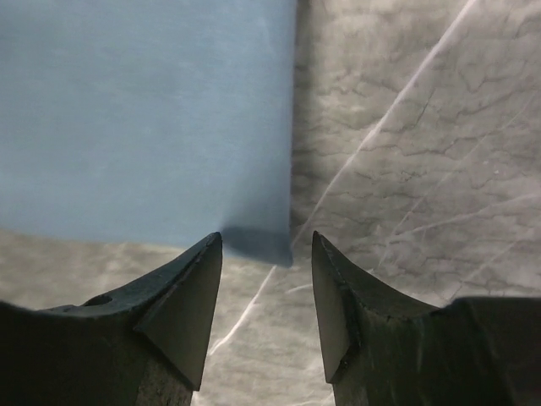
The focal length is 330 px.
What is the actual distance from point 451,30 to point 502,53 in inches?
0.73

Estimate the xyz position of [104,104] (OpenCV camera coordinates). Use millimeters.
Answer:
(-74, -41, 141)

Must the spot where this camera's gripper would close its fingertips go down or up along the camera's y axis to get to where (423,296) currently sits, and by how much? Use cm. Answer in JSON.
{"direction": "down", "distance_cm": 2.7}

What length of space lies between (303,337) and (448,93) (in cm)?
14.0

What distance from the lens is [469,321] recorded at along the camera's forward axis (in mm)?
32

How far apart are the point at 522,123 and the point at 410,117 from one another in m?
0.039

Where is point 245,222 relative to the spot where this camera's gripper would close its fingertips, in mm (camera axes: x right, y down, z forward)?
(-10, -8, 9)

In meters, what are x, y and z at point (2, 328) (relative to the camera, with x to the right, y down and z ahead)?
(-0.031, 0.014, 0.037)

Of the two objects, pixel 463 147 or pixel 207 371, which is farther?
pixel 207 371

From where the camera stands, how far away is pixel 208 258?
0.120 metres

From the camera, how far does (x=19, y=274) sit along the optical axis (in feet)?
0.714

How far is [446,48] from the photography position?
4.47 inches

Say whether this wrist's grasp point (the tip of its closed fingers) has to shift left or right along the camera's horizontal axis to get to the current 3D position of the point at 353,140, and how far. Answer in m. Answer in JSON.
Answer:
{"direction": "right", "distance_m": 0.036}

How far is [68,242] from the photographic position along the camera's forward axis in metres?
0.194

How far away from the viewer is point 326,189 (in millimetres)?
145

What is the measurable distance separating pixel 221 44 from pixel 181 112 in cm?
3.3

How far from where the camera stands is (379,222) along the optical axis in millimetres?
146

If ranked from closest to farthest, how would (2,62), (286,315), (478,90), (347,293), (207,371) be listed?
(347,293)
(478,90)
(2,62)
(286,315)
(207,371)

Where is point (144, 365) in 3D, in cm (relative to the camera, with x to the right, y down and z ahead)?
(-2.7, 3.3, 6.6)

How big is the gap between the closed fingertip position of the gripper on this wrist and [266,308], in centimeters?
5.1

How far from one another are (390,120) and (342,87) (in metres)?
0.022

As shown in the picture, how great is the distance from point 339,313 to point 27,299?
0.798ft

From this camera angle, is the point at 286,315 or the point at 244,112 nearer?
the point at 244,112

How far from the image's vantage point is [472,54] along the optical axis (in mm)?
113

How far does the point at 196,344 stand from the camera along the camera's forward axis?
10.5 centimetres

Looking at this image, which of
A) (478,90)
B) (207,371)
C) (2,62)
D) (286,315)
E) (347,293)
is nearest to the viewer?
(347,293)

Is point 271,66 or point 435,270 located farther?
point 435,270
